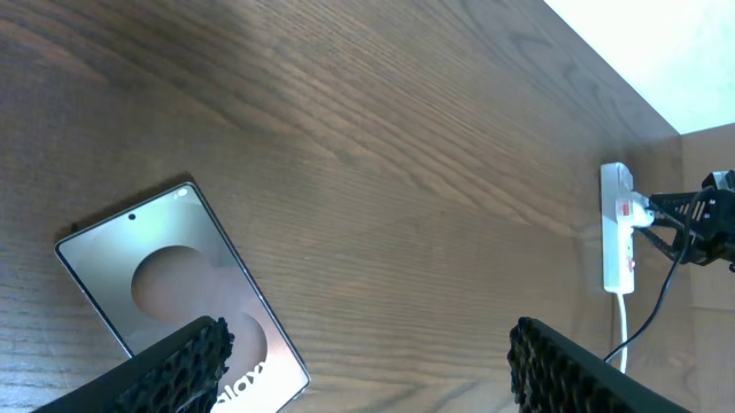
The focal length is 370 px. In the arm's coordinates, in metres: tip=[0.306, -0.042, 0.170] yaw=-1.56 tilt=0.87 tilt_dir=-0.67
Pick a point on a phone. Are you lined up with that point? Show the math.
Phone: at (172, 286)
Going straight down, the gripper lands at: (200, 298)
Error right in the picture ≈ -0.017 m
Error up in the picture ≈ 0.008 m
Picture right, in the arm's axes = (cos(yaw), sin(yaw)) = (cos(-1.56), sin(-1.56)) = (0.011, -1.000)
Picture up, in the arm's axes = (-sin(yaw), cos(yaw)) = (1.000, 0.011)
Move = error right · picture right + error up · picture up = -0.017 · (0.011, -1.000) + 0.008 · (1.000, 0.011) = (0.008, 0.017) m
Target = tip + move = (0.306, -0.042) + (0.008, 0.017) = (0.314, -0.025) m
Distance to move = √(0.008² + 0.017²) = 0.019 m
Lined up (within 0.02 m)? 0.019 < 0.02, so yes
